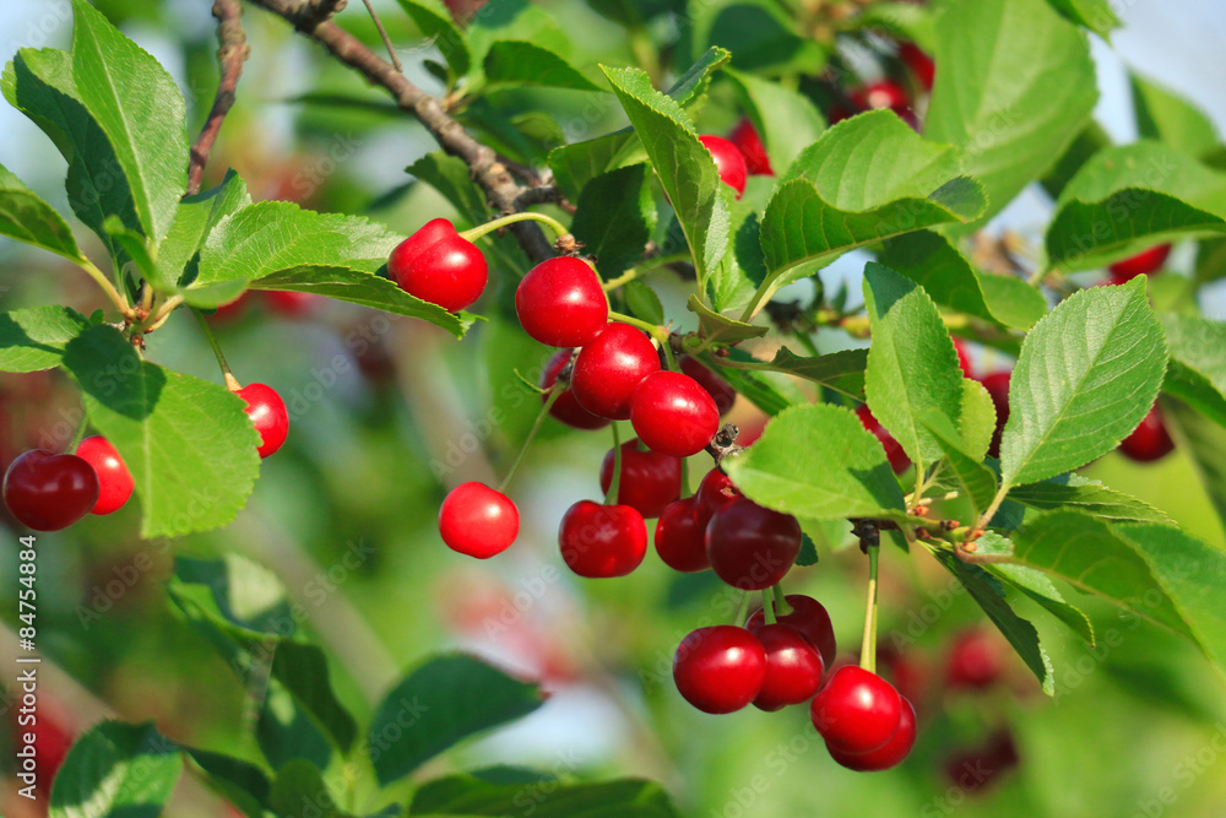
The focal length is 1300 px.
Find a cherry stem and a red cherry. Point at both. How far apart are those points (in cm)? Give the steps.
Cherry stem: at (871, 616), depth ≈ 28.4 cm
Red cherry: at (856, 710), depth ≈ 27.5 cm
Offset in the image plane ≈ 1.9 cm
Depth offset = 28.4 - 27.5 = 0.9 cm
Distance = √(offset in the image plane² + depth offset²) = √(1.9² + 0.9²) = 2.1 cm
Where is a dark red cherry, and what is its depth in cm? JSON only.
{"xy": [613, 370], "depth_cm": 27.7}
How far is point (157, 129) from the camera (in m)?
0.279
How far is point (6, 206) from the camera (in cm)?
24.7
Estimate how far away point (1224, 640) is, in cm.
23.0
